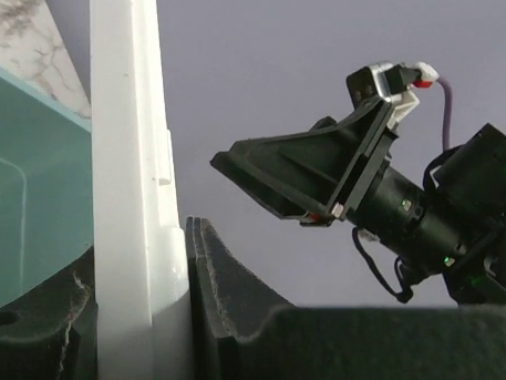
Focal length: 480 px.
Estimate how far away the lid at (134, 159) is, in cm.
10.5
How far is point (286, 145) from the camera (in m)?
0.36
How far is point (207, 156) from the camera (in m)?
0.78
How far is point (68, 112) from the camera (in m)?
0.48
